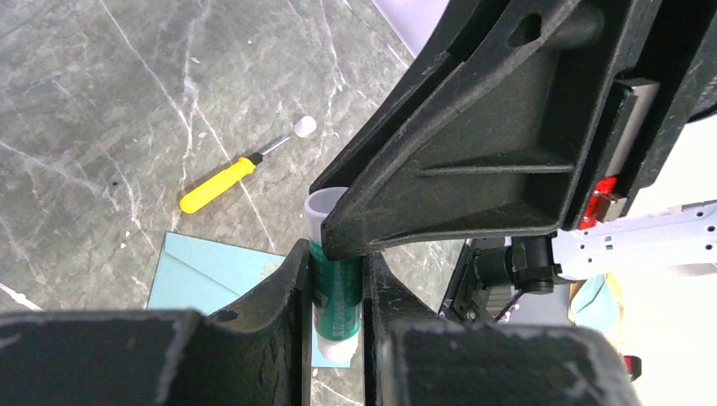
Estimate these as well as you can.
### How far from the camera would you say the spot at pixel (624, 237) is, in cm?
42.1 cm

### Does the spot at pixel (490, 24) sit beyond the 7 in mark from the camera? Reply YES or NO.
NO

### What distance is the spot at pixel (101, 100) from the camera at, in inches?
12.8 in

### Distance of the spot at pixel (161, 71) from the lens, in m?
0.366 m

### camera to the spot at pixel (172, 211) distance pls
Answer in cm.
34.1 cm

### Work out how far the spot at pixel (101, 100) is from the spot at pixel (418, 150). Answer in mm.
342 mm

